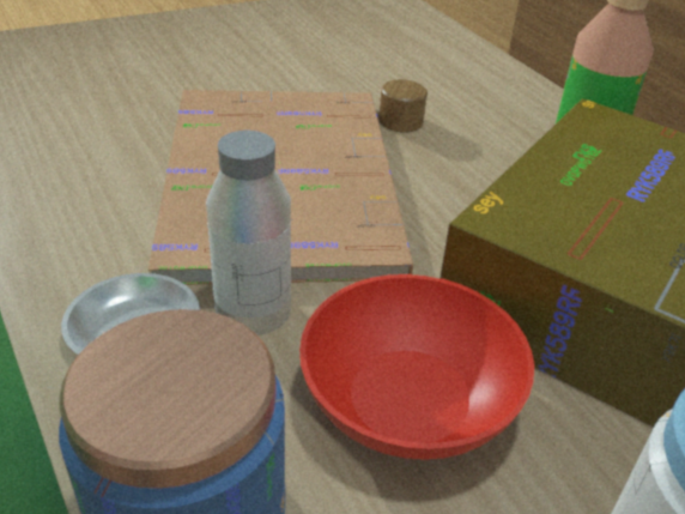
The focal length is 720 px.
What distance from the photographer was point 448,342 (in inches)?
16.92

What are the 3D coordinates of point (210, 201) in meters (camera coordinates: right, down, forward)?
(-0.072, -0.030, 0.399)

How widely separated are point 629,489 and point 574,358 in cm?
14.1

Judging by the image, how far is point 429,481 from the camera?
368 millimetres

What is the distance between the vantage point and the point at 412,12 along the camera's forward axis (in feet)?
2.88

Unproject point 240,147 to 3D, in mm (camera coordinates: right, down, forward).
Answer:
(-53, -57, 382)

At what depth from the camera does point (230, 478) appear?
27.2 cm

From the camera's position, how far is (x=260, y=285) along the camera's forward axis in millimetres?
418

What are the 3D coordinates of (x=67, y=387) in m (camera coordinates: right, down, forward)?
(-0.103, 0.049, 0.279)

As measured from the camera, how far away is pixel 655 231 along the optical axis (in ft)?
1.37

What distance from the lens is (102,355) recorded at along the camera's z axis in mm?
292

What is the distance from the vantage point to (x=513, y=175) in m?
0.46

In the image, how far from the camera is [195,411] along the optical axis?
0.27 meters

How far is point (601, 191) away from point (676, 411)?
22.8 centimetres

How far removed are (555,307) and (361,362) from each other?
4.53 inches

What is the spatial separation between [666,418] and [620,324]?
11.7cm
